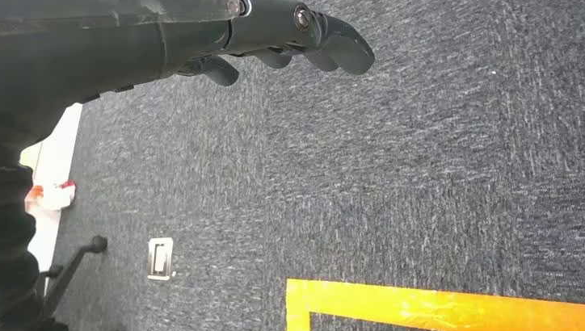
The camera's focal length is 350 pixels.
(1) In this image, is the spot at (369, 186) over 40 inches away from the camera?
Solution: No.
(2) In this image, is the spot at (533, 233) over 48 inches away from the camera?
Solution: No.
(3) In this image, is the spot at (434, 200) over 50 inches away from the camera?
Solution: No.
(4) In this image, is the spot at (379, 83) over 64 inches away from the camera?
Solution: No.
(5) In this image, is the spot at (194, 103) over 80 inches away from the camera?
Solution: No.
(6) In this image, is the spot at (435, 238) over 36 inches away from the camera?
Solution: No.
